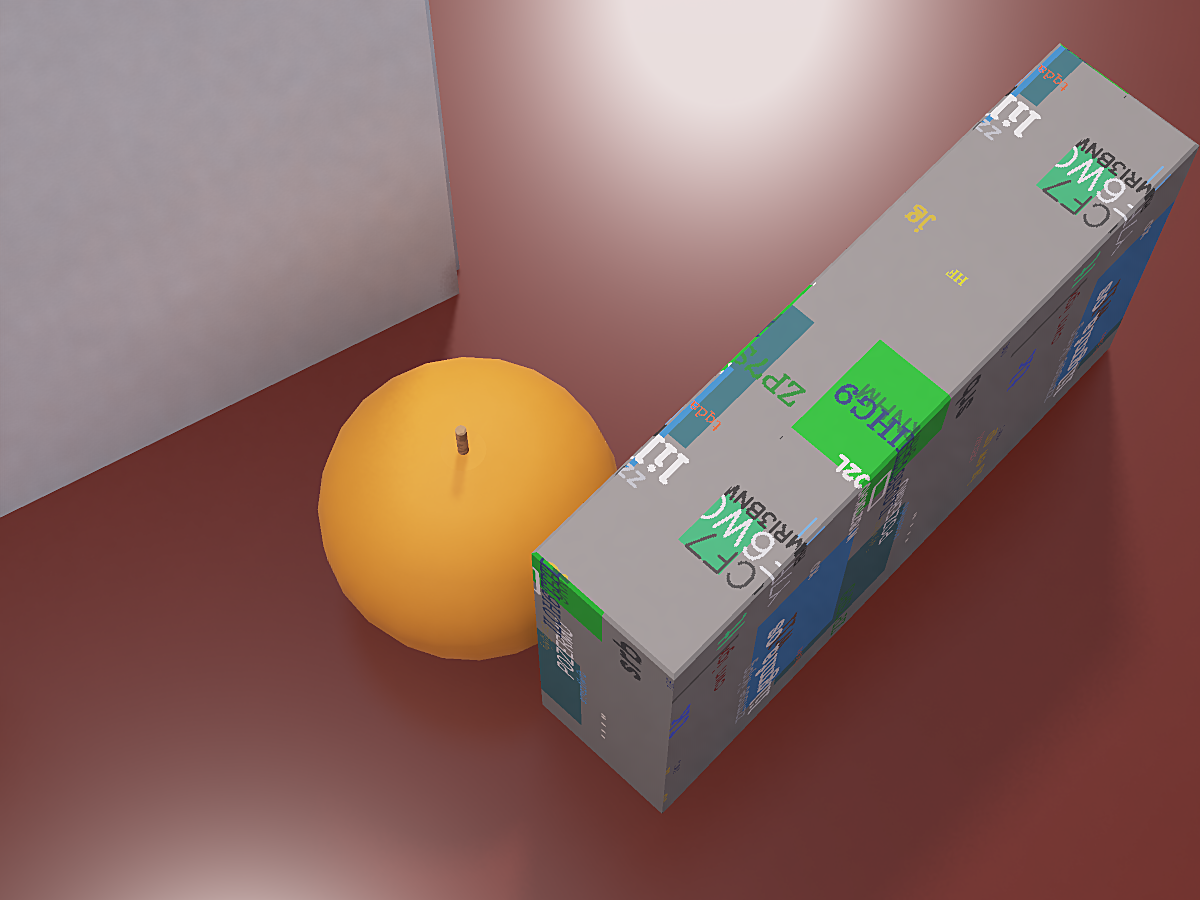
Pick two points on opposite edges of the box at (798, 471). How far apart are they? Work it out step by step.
Physical size ≈ 19.3 cm
Edges: (561, 720), (1148, 108)
Apparent size = √((1148 - 561)² + (720 - 108)²) = 848 px
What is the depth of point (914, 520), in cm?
53.1
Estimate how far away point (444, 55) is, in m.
0.62
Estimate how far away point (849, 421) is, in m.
0.47
